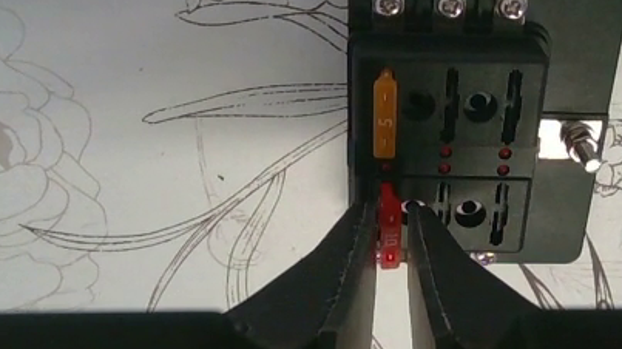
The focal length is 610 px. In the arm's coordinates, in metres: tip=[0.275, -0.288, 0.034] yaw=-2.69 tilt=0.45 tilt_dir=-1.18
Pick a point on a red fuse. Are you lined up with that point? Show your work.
Red fuse: at (389, 206)
Where the gripper would land: (370, 208)
Error right in the image ≈ 0.004 m
Error up in the image ≈ 0.000 m
Image right, in the arm's axes = (cos(yaw), sin(yaw)) = (cos(-2.69), sin(-2.69)) = (-0.900, -0.436)
Image up, in the arm's axes = (-sin(yaw), cos(yaw)) = (0.436, -0.900)
Move = error right × image right + error up × image up = 0.004 × (-0.900, -0.436) + 0.000 × (0.436, -0.900) = (-0.004, -0.002) m
Target = tip + move = (0.275, -0.288) + (-0.004, -0.002) = (0.271, -0.290) m
Distance to move = √((-0.004)² + (-0.002)²) = 0.004 m
Lined up (within 0.02 m)? 0.004 < 0.02, so yes
